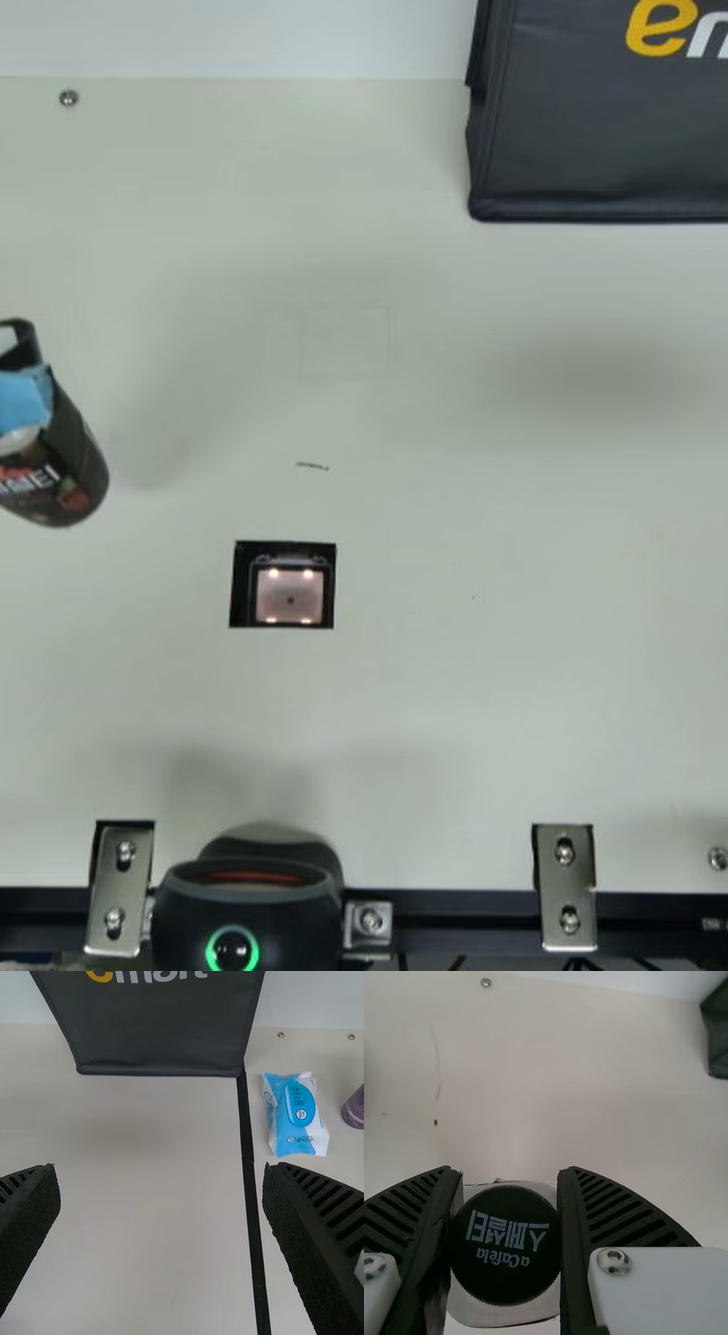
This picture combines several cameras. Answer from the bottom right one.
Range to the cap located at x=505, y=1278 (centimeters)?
Approx. 9.3 cm.
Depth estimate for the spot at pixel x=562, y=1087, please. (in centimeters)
Approx. 37.5 cm.
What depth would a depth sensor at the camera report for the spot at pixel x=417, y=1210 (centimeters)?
Approx. 9.5 cm.
